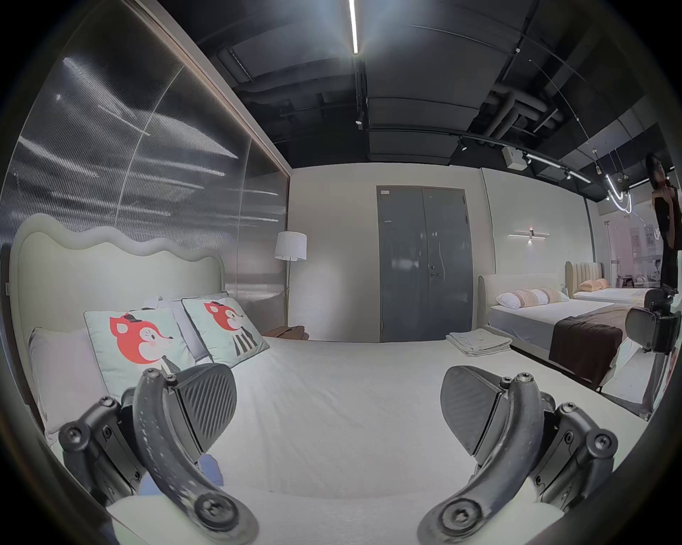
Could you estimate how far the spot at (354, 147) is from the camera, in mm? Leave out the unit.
2948
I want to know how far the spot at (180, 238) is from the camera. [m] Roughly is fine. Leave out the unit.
1.04
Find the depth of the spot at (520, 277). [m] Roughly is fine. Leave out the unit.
2.31
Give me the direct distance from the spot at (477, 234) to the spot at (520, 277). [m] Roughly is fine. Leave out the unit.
0.99
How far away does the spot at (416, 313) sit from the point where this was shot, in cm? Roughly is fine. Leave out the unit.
274
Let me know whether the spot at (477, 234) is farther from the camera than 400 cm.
no
